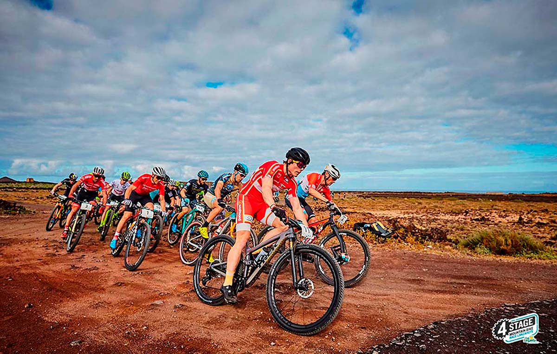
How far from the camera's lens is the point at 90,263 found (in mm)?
8258

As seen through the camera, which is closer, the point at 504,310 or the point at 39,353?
the point at 39,353

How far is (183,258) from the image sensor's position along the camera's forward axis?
8445 millimetres

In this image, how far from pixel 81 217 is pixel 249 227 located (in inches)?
269

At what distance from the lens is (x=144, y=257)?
755cm

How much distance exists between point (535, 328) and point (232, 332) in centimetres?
409

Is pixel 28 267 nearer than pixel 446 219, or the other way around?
pixel 28 267

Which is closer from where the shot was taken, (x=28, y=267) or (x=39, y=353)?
(x=39, y=353)

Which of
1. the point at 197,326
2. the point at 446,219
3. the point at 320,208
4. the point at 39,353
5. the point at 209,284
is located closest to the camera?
the point at 39,353

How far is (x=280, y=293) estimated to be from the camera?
5363mm

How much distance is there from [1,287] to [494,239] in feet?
45.4

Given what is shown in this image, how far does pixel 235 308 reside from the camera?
5250 millimetres

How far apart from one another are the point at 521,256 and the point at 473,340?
7.86 metres

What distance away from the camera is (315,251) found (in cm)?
454

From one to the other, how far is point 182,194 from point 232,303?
6.58 metres

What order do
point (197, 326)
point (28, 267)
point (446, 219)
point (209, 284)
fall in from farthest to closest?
point (446, 219), point (28, 267), point (209, 284), point (197, 326)

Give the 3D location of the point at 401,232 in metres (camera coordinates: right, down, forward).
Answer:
(5.82, 2.61, 15.52)

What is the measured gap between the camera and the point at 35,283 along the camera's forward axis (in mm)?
6523

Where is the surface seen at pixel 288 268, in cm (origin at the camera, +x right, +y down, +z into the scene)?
(16, 143, 513)

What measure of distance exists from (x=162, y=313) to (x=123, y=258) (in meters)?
4.62

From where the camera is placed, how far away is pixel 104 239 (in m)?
11.6

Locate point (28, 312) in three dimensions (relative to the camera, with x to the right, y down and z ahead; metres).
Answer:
(-3.88, 2.10, 5.08)

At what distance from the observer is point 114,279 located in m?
6.91
